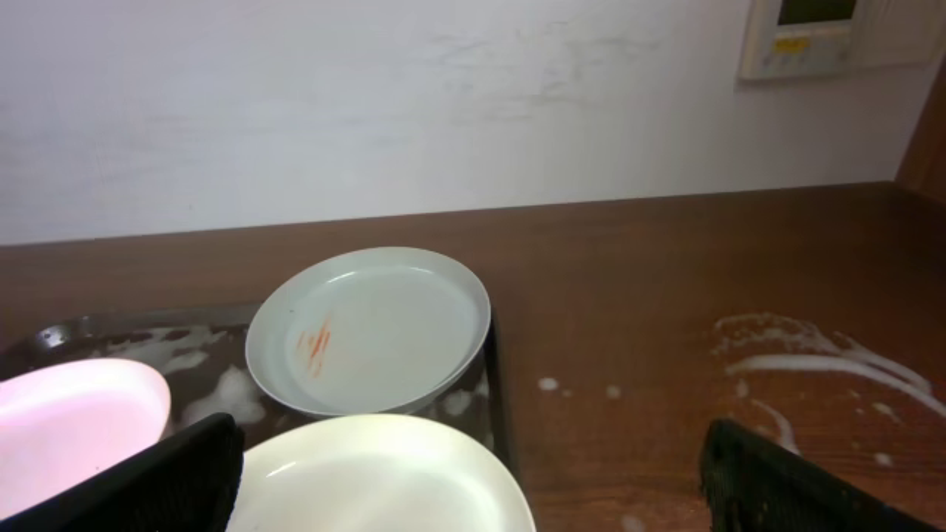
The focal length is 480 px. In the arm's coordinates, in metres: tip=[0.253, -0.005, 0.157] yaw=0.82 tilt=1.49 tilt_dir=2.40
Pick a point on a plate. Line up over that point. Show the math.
Plate: at (365, 337)
Spot straight below the gripper: below the image
Offset right in the image ≈ -0.096 m
Offset up in the image ≈ 0.241 m
Image right, in the arm's axes = (cos(yaw), sin(yaw)) = (cos(0.82), sin(0.82)) = (0.682, 0.731)
Image up, in the arm's axes = (-sin(yaw), cos(yaw)) = (-0.731, 0.682)
Move = offset right * image right + offset up * image up = -0.096 * (0.682, 0.731) + 0.241 * (-0.731, 0.682) = (-0.242, 0.094) m
Target = tip + move = (0.253, -0.005) + (-0.242, 0.094) = (0.011, 0.089) m
Length of the move = sqrt((-0.242)^2 + 0.094^2) = 0.260 m
Lined up already (within 0.02 m)? 0.260 >= 0.02, so no
